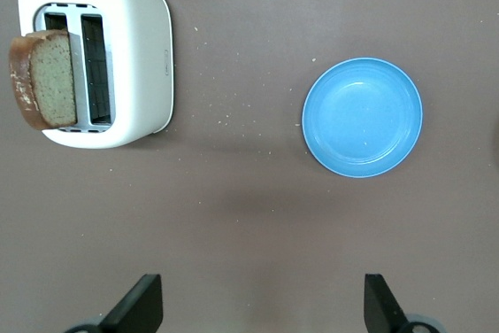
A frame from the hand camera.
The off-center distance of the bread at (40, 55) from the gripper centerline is 9.7 in to the left.
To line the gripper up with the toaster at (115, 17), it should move 7.4 in to the left and 7.8 in up.
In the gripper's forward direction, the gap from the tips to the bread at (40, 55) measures 7.9 in.
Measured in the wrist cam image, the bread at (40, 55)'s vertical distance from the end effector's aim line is 5.7 in up.
